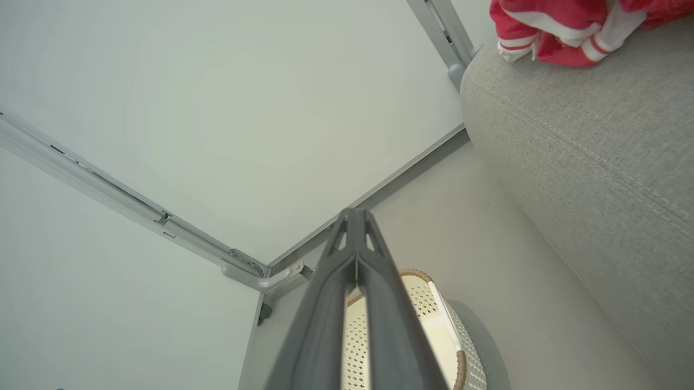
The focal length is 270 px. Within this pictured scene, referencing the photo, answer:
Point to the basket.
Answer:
[420, 295]

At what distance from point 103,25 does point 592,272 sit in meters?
0.991

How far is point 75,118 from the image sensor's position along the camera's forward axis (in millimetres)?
703

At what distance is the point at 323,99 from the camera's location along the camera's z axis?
0.716 m

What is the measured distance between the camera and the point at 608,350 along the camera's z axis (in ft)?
1.127

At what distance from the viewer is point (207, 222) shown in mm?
940

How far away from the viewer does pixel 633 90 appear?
190 mm

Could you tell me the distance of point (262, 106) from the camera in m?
0.720

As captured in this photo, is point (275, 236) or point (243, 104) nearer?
point (243, 104)

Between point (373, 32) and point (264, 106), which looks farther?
point (264, 106)

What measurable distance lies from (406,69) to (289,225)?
0.634 metres

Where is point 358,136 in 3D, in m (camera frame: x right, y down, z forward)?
(0.034, -0.171, 0.781)

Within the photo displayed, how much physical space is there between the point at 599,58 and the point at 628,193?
4.92 inches

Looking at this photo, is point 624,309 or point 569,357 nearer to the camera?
point 624,309

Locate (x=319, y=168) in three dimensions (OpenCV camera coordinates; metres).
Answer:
(-0.086, -0.082, 0.835)

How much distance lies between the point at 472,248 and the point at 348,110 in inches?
18.52

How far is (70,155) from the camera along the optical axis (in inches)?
30.11

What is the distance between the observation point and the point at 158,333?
0.652 meters
